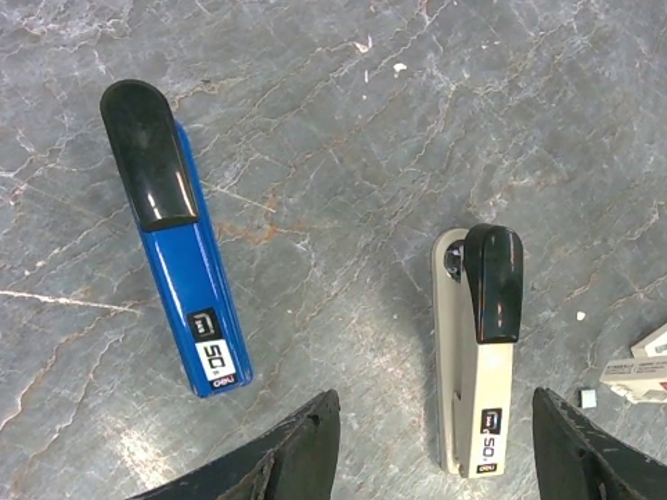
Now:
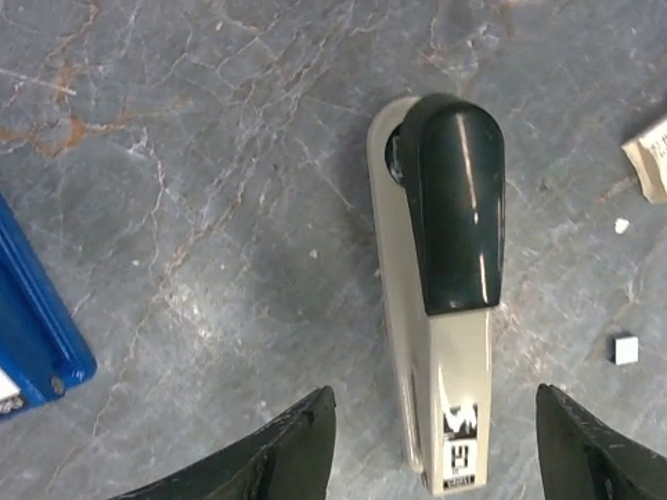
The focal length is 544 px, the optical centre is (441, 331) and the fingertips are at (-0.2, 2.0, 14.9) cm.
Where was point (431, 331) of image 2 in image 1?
[478, 355]
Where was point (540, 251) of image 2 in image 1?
[531, 327]
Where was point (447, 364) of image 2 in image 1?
[486, 379]
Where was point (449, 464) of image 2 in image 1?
[481, 452]
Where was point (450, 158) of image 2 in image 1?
[498, 253]
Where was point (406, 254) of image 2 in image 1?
[454, 317]
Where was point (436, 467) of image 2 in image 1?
[473, 454]
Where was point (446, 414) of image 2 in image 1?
[483, 413]
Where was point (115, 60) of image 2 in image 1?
[299, 196]
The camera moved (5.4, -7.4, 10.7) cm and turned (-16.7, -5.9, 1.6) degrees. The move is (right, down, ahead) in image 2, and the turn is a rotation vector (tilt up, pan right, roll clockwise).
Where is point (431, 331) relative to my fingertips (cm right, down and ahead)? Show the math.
Same point in image 1: (478, 355)
Lens distortion: small
Without the rotation = (478, 355) rotated by (16.7, 5.9, -1.6) degrees = (536, 191)
Disparity in y = 191 - 331 = -140 px
Pixels from centre = 191 - 331 = -140 px
Depth = (focal length * move down - pixels from centre * move ahead) / disparity = (544 * (-7.4) - (-140) * 10.7) / (-140) = (-4025.6 - (-1498)) / (-140) = -2527.6 / (-140) = 18.1 cm
Right of the camera = (x - centre x) * depth / focal length = (431 - 441) * 18.1 / 544 = -0.3 cm
Down from the camera = (y - centre y) * depth / focal length = (331 - 331) * 18.1 / 544 = 0.0 cm
Offset = (right, down, depth) - fingertips = (-0.3, 0.0, 18.1) - (-0.2, 2.0, 14.9) = (-0.1, -2.0, 3.2) cm
Would closing now pinch that exact spot? no
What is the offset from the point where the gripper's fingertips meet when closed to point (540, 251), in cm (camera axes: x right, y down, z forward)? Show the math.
Same point in image 1: (531, 327)
Lens distortion: small
Without the rotation = (531, 327) rotated by (16.7, 5.9, -1.6) degrees = (593, 158)
Disparity in y = 158 - 251 = -93 px
Pixels from centre = 158 - 331 = -173 px
Depth = (focal length * move down - pixels from centre * move ahead) / disparity = (544 * (-7.4) - (-173) * 10.7) / (-93) = (-4025.6 - (-1851.1)) / (-93) = -2174.5 / (-93) = 23.4 cm
Right of the camera = (x - centre x) * depth / focal length = (540 - 441) * 23.4 / 544 = 4.3 cm
Down from the camera = (y - centre y) * depth / focal length = (251 - 331) * 23.4 / 544 = -3.4 cm
Offset = (right, down, depth) - fingertips = (4.3, -3.4, 23.4) - (-0.2, 2.0, 14.9) = (4.5, -5.4, 8.5) cm
Would closing now pinch that exact spot? no
